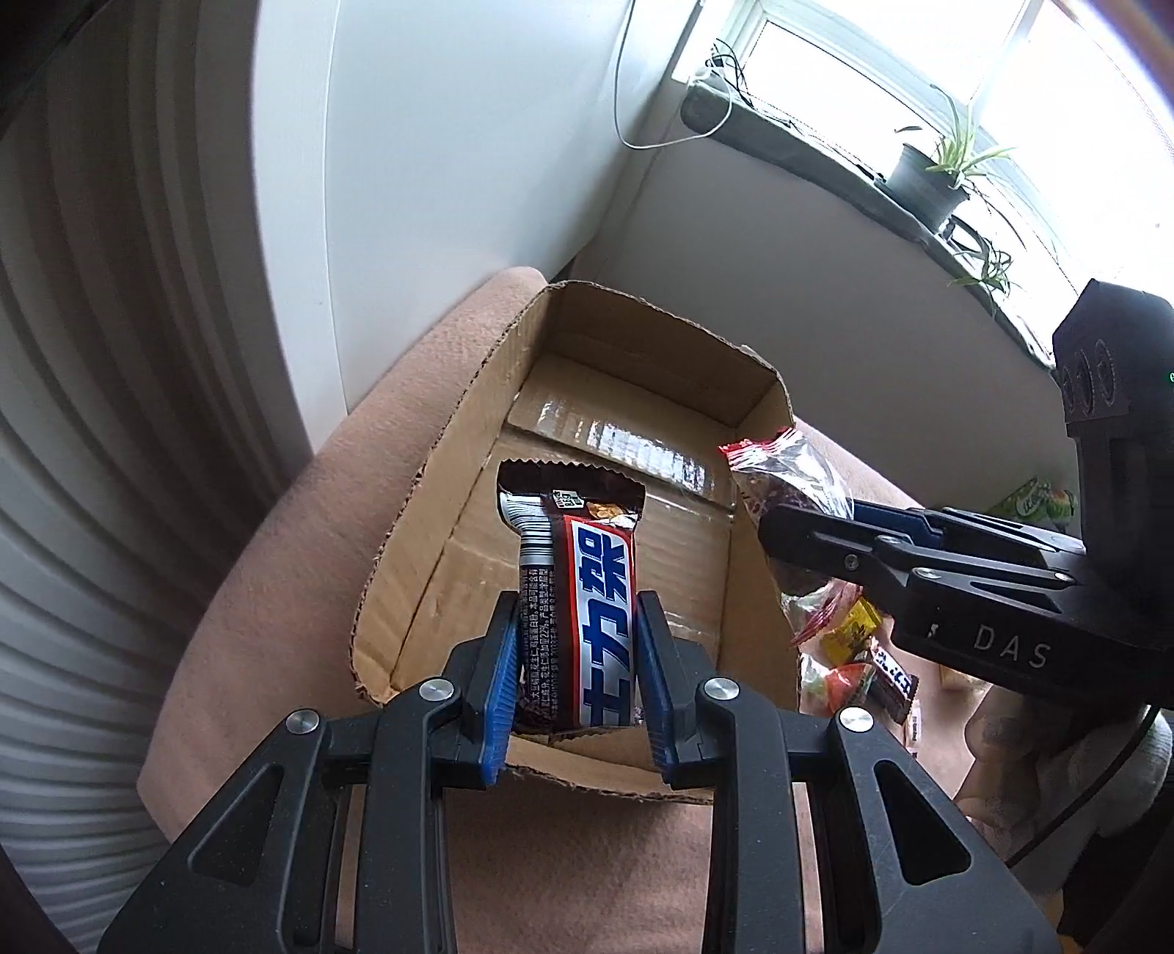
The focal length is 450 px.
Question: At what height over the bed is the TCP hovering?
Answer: Roughly 3.4 inches.

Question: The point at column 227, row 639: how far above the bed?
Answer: Roughly 0.0 inches.

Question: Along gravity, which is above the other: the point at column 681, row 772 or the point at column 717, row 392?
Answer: The point at column 681, row 772.

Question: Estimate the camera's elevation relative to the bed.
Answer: Roughly 8.3 inches.

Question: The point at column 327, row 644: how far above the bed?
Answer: Roughly 0.0 inches.

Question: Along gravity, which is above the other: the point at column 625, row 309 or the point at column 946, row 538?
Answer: The point at column 946, row 538.

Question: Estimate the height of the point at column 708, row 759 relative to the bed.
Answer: Roughly 5.6 inches.

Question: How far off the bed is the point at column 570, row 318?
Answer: Roughly 1.3 inches.

